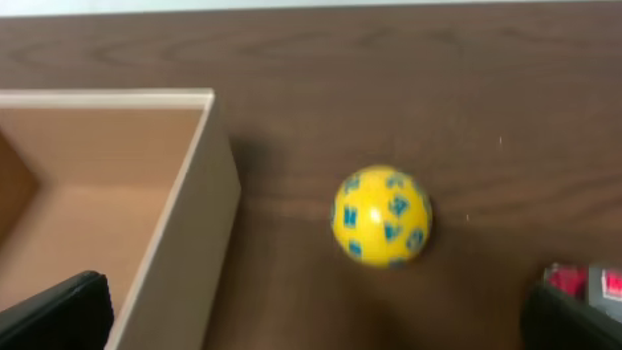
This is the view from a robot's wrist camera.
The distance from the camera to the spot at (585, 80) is 41.9 centimetres.
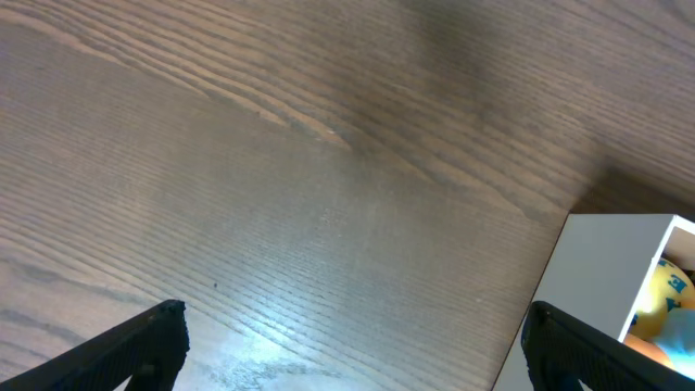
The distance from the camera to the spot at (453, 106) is 31.3 centimetres.
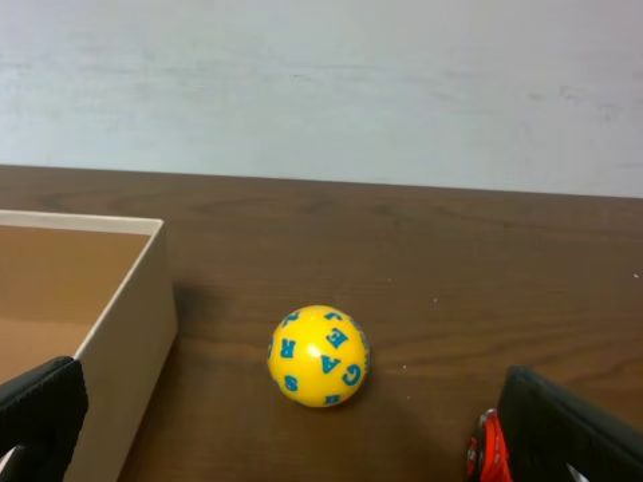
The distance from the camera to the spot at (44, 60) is 51.3 centimetres.
